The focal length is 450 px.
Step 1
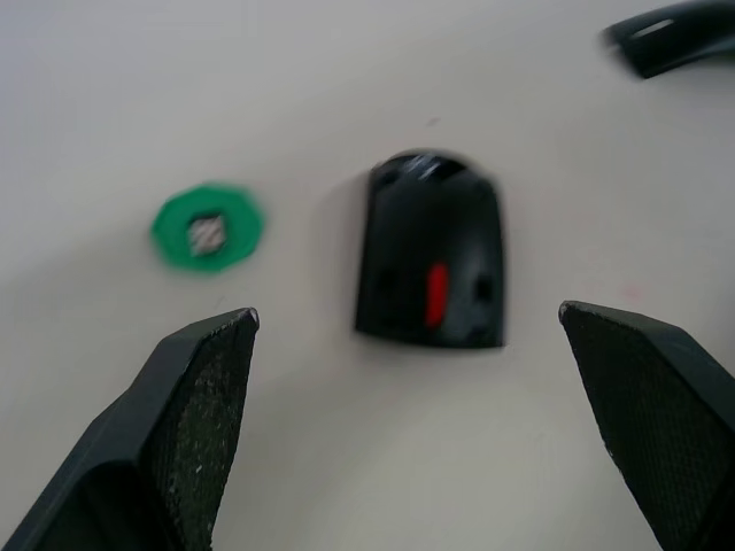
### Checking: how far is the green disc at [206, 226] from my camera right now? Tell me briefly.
19.6 cm.

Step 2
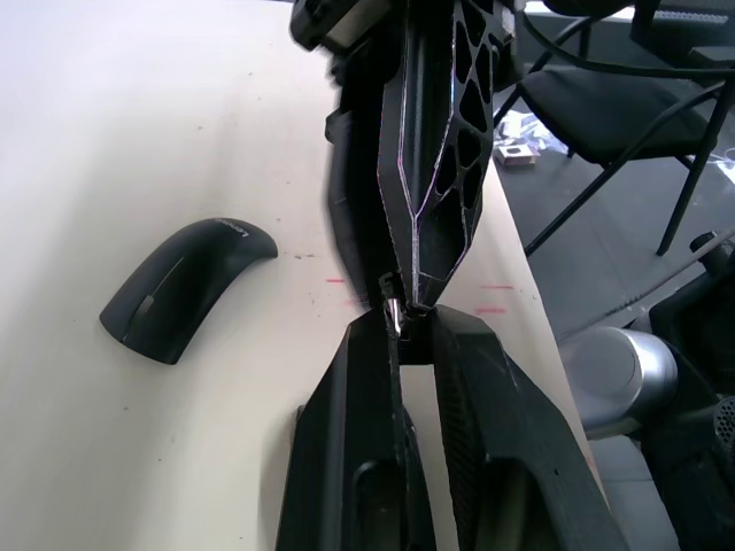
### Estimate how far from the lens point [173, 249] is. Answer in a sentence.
Point [173, 249] sits about 26.0 cm away.

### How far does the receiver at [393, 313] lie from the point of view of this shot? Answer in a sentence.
It's 9.3 cm away.

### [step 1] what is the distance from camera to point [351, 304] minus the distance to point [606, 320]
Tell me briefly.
Approximately 10.3 cm.

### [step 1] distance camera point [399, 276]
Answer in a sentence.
The depth is 17.1 cm.

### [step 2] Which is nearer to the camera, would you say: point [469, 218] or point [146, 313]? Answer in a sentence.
Point [469, 218] is closer to the camera.

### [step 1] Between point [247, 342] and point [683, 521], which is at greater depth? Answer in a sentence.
Point [247, 342] is the farther one.

